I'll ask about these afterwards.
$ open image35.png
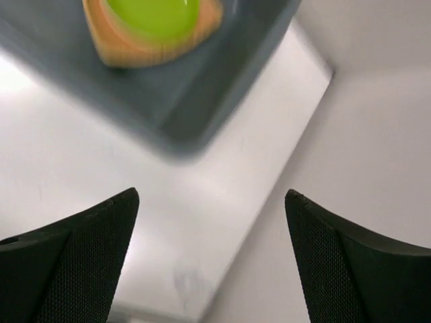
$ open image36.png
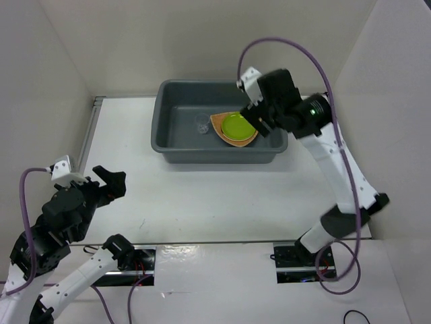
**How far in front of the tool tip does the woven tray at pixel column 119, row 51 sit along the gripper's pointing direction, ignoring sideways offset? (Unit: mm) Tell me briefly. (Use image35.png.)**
Around 279 mm forward.

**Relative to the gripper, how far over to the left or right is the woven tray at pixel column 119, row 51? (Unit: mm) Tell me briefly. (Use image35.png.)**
About 144 mm left.

